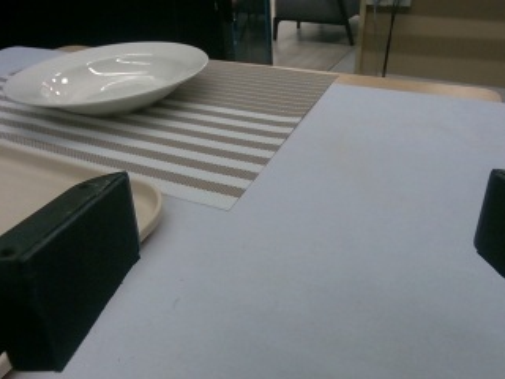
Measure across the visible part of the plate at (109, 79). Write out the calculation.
Actual size ≈ 19.6 cm
Edge pixels: (4, 91), (203, 69)
Size in the image = √((203 − 4)² + (91 − 69)²) = 200 px
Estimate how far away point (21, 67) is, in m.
0.52
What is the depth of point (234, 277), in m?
0.19
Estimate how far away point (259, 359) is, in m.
0.15
